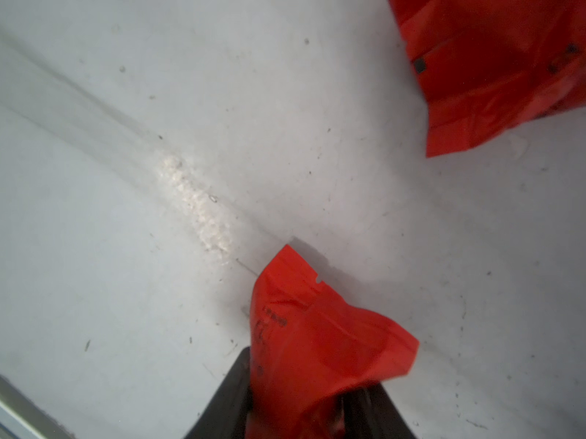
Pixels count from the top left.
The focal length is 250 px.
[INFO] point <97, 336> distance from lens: 10.3 cm
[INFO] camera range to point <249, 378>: 7.6 cm
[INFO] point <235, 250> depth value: 9.4 cm
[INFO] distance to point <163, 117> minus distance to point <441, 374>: -2.5 cm
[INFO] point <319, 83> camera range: 7.9 cm
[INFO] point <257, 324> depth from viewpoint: 8.0 cm
